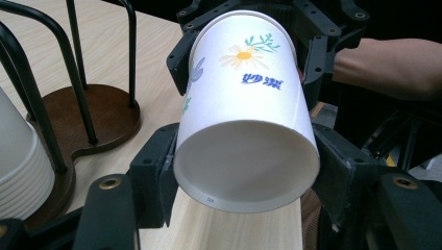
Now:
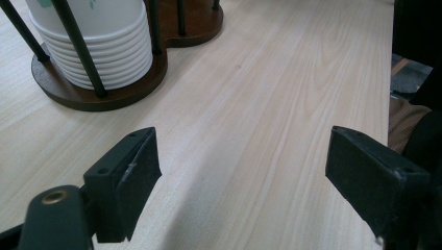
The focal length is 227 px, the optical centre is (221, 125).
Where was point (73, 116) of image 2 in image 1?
out of view
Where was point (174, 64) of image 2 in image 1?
[84, 177]
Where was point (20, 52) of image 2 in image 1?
out of view
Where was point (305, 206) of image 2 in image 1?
out of view
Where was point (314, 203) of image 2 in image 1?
out of view
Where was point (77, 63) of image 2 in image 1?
out of view
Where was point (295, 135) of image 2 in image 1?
[217, 240]
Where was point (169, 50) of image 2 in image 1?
[78, 160]
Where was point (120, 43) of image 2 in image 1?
[0, 189]
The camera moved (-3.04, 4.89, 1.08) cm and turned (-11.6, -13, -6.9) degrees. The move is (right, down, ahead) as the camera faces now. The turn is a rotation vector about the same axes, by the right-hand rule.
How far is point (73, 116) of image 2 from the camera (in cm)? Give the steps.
Match in image 1: out of view, so can't triangulate
Depth by eye: about 17.0 cm
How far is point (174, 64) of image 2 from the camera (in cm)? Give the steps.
Match in image 1: (84, 177)
Lens distortion: small
Corrected for the turn = (84, 177) rotated by (11.6, 13, 6.9) degrees = (147, 115)
Disparity in y = 115 - 64 = 51 px
Pixels from centre = 115 - 125 = -10 px
Depth = (focal length * move down - pixels from centre * move ahead) / disparity = (227 * 4.89 - (-10) * 1.08) / 51 = (1110.03 - (-10.8)) / 51 = 1120.83 / 51 = 22.0 cm
